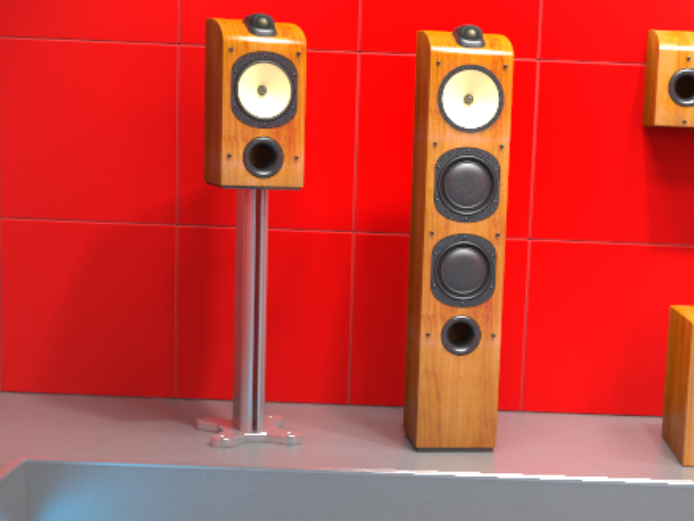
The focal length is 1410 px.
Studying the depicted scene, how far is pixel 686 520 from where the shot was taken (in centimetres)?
323

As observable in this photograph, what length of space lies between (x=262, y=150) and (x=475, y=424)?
90 cm

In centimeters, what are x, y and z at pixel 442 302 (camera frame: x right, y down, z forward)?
(24, 10, 350)

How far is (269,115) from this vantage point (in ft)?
11.4

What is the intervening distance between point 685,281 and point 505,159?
2.75 ft

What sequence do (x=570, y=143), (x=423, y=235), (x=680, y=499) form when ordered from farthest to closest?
(x=570, y=143) → (x=423, y=235) → (x=680, y=499)

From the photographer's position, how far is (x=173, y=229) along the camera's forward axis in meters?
4.05

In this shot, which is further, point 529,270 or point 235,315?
point 529,270

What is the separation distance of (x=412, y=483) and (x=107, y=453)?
0.74 meters

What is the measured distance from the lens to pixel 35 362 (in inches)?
162

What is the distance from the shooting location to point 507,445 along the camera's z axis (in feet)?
11.8

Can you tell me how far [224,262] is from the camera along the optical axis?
4.05 meters

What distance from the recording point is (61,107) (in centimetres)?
404

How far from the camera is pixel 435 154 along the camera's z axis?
3.42 m

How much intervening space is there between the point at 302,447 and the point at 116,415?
0.61 metres

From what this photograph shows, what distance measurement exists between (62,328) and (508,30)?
59.8 inches

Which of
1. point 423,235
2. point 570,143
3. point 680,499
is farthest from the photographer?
point 570,143

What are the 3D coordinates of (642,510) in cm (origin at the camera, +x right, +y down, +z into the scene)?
(69, 59, 324)

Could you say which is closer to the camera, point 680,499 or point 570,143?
point 680,499

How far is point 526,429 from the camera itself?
3791mm

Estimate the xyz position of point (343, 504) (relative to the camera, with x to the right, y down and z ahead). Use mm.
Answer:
(-8, 572, 3285)

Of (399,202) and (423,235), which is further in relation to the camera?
(399,202)

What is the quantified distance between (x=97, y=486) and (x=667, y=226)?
1738mm
